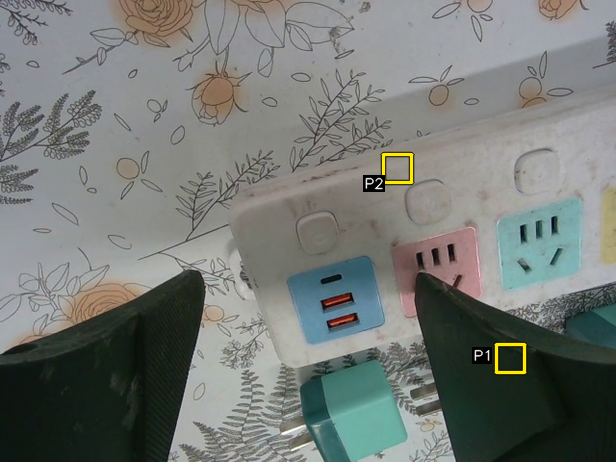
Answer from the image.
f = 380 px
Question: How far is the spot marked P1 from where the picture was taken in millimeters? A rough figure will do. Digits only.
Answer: 77

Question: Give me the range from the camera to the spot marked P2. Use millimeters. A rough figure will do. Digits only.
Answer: 134

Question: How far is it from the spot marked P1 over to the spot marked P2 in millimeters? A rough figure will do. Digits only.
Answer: 76

